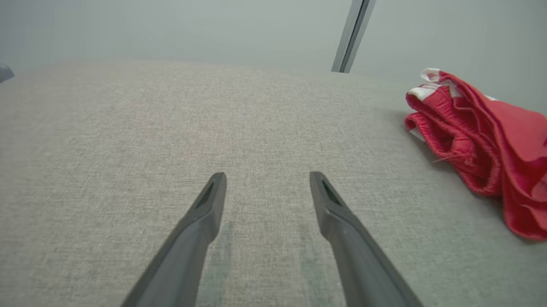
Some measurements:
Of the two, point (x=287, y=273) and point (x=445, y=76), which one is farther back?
point (x=445, y=76)
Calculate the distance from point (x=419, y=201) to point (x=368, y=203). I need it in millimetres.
43
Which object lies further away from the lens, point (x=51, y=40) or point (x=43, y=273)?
point (x=51, y=40)
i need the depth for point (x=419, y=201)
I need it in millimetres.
160
